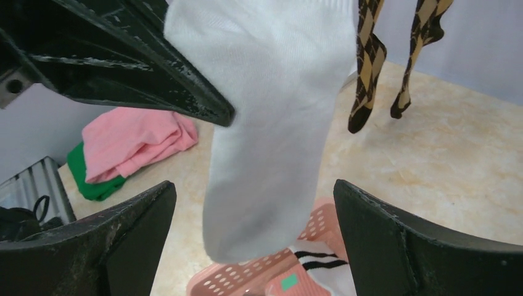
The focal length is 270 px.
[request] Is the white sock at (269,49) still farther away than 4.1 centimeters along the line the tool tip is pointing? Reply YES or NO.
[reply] NO
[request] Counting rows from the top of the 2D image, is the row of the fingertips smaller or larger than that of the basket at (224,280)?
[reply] smaller
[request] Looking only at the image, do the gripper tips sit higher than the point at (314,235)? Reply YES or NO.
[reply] YES
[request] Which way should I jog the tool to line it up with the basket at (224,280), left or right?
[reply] left
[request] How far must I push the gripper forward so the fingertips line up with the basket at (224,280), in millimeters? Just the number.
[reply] 8
